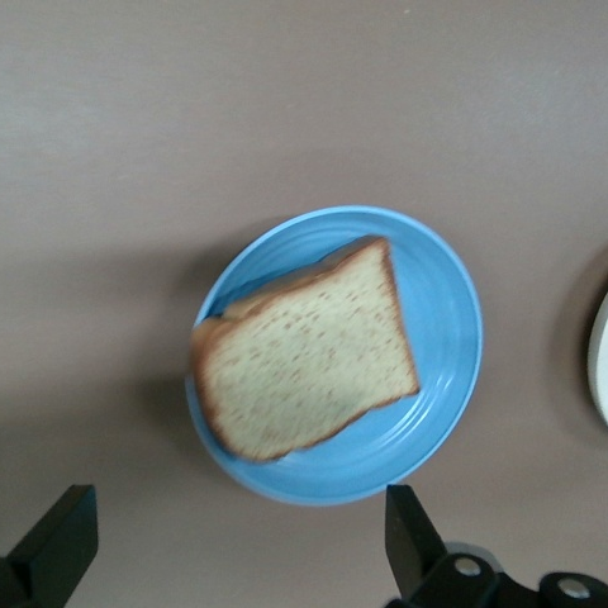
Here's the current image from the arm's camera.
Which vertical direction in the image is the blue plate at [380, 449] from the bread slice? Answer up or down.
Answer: Down
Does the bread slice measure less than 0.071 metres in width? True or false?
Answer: False
